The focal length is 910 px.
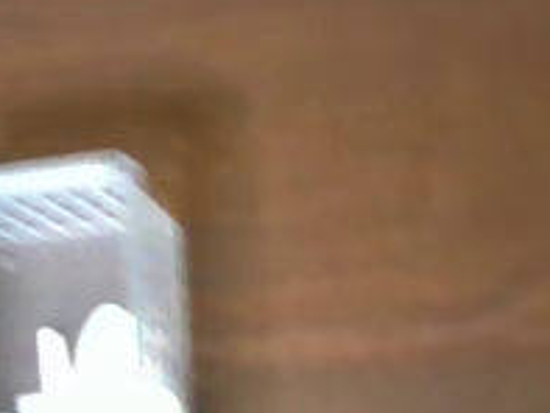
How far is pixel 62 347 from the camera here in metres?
0.472

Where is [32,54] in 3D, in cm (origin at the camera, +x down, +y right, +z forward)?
(-8.1, -12.6, 51.4)

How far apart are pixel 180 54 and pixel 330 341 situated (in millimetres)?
173

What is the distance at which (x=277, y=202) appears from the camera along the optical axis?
0.468 metres

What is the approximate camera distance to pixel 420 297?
17.41 inches

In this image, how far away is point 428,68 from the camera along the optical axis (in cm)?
46.5

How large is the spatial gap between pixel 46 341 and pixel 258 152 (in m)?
0.141

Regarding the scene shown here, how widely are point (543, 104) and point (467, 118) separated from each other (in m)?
0.039

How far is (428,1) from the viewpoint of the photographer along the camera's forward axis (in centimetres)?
47.2

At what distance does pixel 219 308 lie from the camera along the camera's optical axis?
0.463m

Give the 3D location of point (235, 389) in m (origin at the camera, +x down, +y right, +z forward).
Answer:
(0.090, -0.017, 0.453)

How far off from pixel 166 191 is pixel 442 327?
158 millimetres

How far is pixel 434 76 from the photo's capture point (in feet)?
1.521

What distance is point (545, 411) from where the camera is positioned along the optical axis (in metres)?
0.418

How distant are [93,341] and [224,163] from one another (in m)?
0.110

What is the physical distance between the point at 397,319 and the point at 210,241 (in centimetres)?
10.3

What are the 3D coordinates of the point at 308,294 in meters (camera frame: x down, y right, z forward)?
(0.044, 0.018, 0.455)

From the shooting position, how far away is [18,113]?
1.668ft
